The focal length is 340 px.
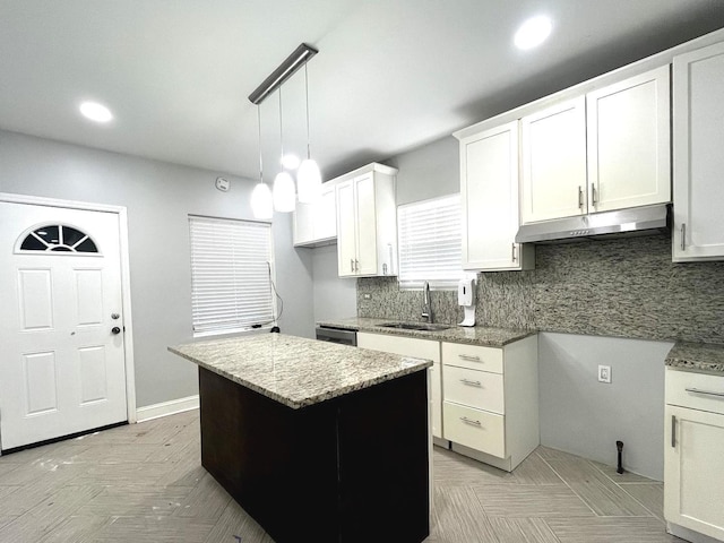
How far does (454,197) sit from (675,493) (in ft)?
8.04

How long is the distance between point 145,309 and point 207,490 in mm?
2031

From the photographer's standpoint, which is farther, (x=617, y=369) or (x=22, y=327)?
(x=22, y=327)

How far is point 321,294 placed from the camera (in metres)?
4.77

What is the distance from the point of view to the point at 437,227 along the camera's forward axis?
334 centimetres

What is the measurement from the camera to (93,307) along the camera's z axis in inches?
127

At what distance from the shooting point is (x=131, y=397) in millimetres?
3395

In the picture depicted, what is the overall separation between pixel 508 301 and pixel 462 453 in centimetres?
125

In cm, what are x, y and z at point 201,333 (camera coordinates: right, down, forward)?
(-185, 71, 391)

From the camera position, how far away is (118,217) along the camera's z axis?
11.0 ft

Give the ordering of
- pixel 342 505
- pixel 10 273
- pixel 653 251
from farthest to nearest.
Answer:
pixel 10 273
pixel 653 251
pixel 342 505

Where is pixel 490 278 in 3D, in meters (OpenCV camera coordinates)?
(1.11, 0.06, 2.91)

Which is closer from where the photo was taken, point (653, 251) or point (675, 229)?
point (675, 229)

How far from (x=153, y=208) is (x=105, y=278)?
0.84 m

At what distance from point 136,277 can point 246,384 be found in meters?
2.73

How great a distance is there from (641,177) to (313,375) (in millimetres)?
2084

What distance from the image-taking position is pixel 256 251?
14.5 feet

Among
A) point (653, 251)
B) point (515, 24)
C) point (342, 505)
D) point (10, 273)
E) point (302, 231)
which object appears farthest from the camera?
point (302, 231)

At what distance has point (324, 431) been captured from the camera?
55.9 inches

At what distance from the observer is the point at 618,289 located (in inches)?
89.8

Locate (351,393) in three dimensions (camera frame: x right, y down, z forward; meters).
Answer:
(-0.05, 0.52, 1.46)

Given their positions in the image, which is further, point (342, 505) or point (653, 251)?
point (653, 251)

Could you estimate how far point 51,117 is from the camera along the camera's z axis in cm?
261
